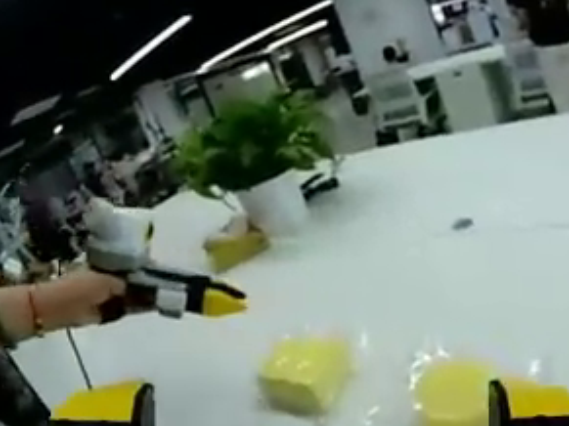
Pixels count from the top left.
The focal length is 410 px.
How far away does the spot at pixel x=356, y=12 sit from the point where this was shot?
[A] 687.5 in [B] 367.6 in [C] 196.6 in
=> [C]
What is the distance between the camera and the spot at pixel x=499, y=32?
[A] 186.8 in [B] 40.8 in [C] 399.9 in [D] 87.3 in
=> [A]
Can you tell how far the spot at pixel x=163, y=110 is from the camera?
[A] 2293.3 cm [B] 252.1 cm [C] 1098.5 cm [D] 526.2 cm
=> [D]
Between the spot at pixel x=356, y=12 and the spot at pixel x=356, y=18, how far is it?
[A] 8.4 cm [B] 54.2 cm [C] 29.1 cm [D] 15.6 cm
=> [A]
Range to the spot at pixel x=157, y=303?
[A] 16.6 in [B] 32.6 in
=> [A]
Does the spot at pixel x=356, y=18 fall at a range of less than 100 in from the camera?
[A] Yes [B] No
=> [B]
